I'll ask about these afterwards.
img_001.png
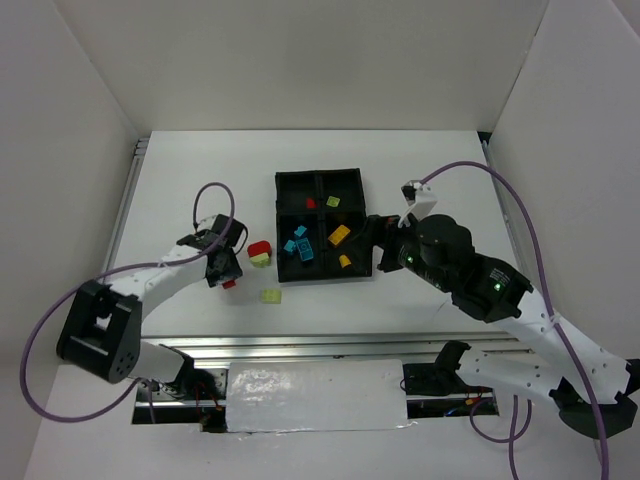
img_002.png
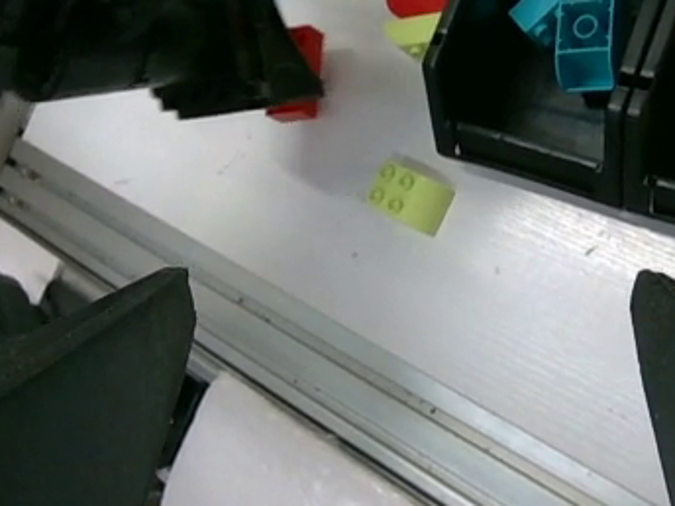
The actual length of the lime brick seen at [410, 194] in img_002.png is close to 5.0 centimetres.
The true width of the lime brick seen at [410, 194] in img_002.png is 3.2 centimetres.
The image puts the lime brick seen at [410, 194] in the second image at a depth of 48.3 centimetres.
